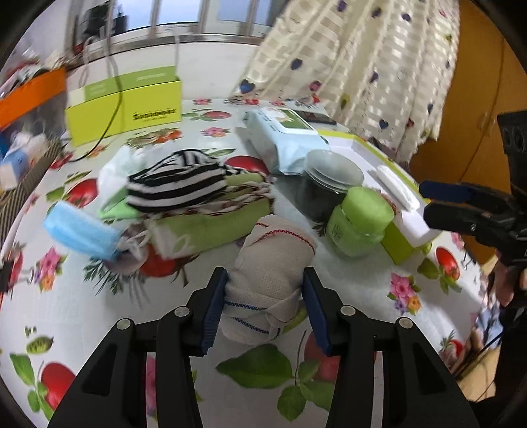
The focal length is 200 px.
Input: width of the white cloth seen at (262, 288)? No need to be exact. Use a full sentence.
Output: The white cloth seen at (262, 288) is roughly 0.04 metres across.
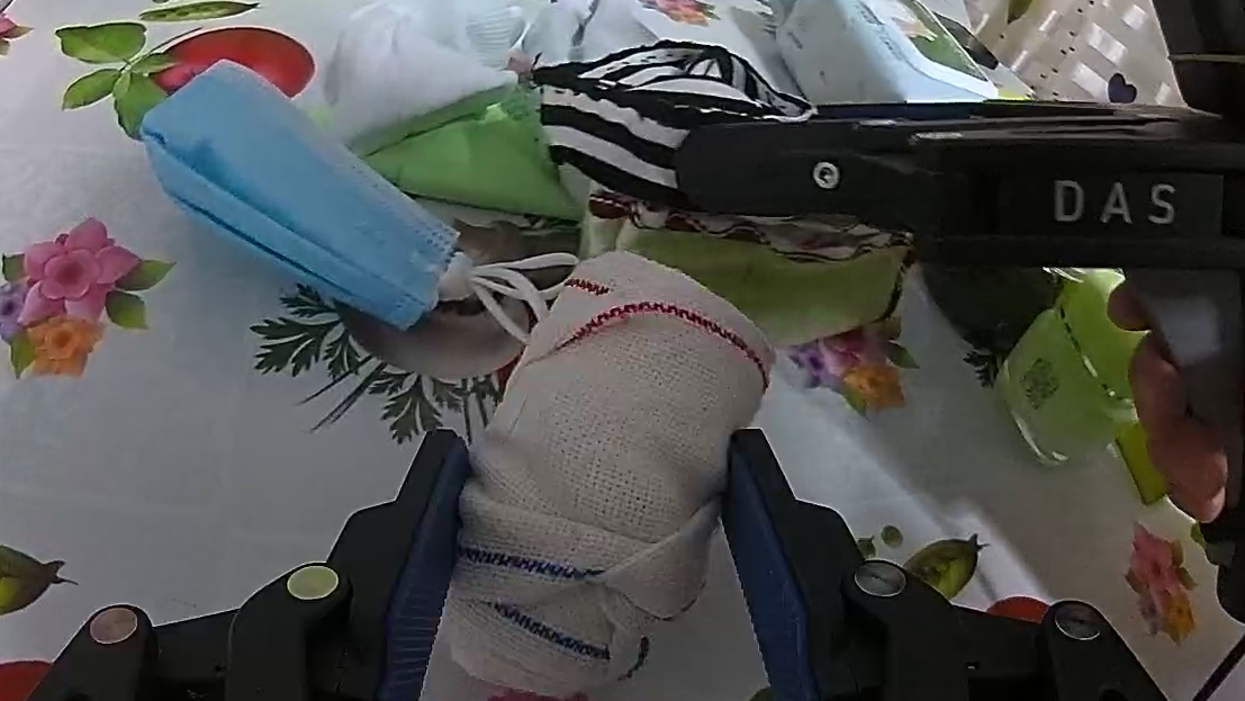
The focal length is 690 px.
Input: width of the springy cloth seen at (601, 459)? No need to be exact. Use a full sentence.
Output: The springy cloth seen at (601, 459) is roughly 0.04 metres across.
